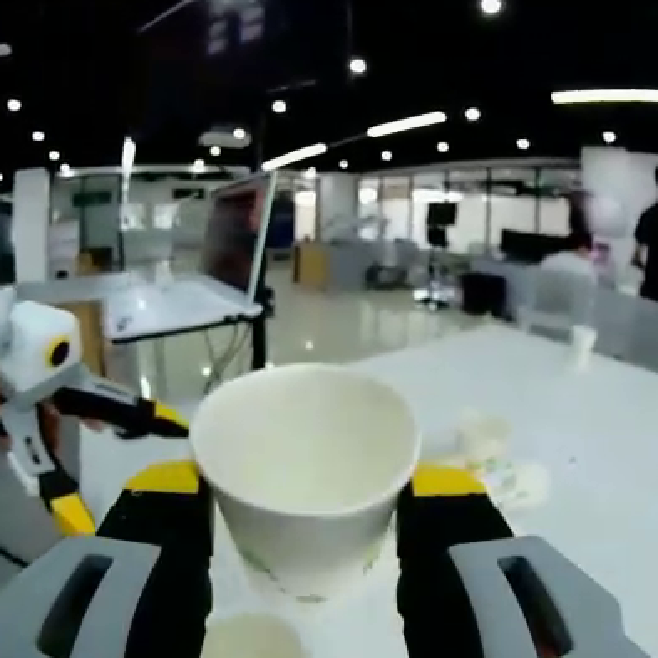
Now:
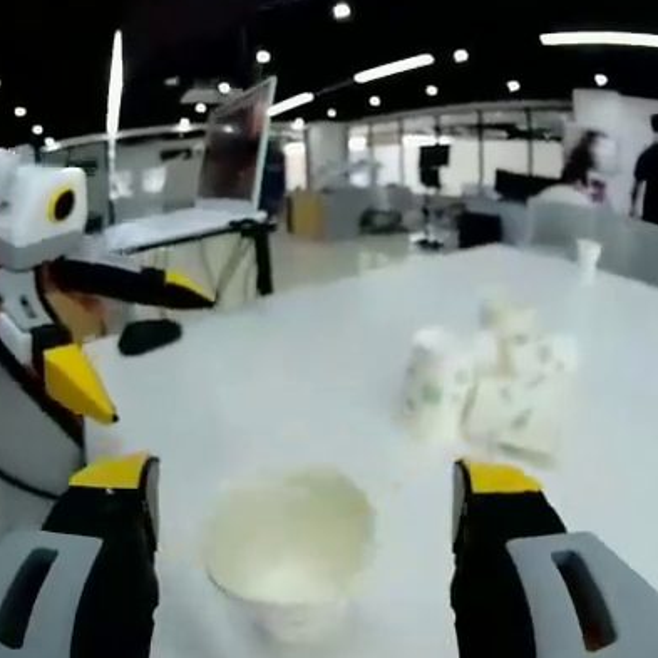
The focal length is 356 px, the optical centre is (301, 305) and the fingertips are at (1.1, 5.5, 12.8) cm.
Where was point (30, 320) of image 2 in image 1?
[36, 466]
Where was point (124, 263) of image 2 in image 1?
[120, 395]
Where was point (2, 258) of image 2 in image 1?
[7, 395]
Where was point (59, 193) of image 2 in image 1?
[55, 343]
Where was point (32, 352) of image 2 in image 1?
[40, 494]
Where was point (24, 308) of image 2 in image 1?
[29, 450]
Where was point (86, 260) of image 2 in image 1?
[83, 389]
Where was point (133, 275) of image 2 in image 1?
[127, 407]
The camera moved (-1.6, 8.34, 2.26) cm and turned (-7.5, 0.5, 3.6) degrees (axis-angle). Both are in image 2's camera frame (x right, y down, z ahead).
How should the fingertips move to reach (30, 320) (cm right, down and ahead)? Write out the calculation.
Same point in image 1: (36, 466)
Lens distortion: too large to triangulate
Estimated depth ≈ 15.5 cm
Right of the camera ≈ -15.0 cm
Down from the camera ≈ 0.9 cm
From the fingertips = (right, down, depth) − fingertips = (-15.0, 0.9, 15.5) − (1.1, 5.5, 12.8) = (-16.1, -4.6, 2.7) cm
Between the fingers? no
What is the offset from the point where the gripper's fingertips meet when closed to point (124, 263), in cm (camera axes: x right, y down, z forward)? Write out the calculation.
Same point in image 1: (120, 395)
Lens distortion: too large to triangulate
Estimated depth ≈ 26.1 cm
Right of the camera ≈ -14.3 cm
Down from the camera ≈ -3.4 cm
From the fingertips = (right, down, depth) − fingertips = (-14.3, -3.4, 26.1) − (1.1, 5.5, 12.8) = (-15.4, -8.9, 13.3) cm
Between the fingers? no
